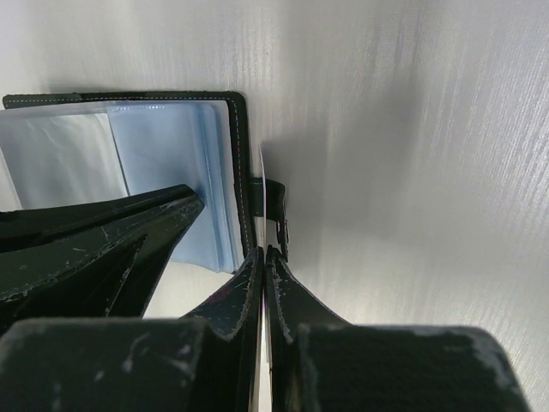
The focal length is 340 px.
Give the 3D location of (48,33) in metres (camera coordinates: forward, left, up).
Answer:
(0.192, 0.130, 0.101)

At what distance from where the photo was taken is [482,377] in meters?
0.03

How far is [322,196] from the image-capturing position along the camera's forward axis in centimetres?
15.6

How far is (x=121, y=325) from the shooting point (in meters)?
0.03

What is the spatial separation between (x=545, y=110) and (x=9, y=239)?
0.596ft

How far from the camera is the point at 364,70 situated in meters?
0.12

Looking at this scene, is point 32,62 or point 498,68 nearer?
point 498,68

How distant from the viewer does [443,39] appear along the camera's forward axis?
4.34 inches

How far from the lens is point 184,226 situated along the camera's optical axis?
17.2 cm

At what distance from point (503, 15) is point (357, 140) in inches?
2.34

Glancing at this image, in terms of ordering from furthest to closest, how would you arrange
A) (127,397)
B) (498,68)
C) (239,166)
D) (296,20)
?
(239,166) > (296,20) > (498,68) > (127,397)

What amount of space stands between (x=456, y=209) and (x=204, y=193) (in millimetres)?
117

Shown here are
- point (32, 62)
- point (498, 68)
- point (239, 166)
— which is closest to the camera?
point (498, 68)

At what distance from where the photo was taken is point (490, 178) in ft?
0.40

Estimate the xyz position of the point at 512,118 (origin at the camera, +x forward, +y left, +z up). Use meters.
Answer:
(0.111, -0.079, 0.030)

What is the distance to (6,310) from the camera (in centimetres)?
10.2

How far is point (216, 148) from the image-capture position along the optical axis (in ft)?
0.53

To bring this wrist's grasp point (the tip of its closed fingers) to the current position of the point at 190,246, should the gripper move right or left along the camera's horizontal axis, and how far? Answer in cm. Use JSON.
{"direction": "left", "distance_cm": 4.6}

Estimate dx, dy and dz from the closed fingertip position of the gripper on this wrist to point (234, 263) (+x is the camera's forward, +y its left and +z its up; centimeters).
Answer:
(4.3, 1.9, -1.1)

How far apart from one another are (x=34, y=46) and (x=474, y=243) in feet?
0.85

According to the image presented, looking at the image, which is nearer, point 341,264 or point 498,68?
point 498,68

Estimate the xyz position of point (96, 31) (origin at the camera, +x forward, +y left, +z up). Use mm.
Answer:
(175, 94, 93)

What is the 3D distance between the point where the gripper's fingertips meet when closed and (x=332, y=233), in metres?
0.04

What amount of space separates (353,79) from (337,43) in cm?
1.4

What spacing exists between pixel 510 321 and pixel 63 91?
26.8cm

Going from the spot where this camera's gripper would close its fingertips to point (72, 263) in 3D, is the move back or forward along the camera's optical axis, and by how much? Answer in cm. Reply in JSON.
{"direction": "back", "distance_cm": 3.2}
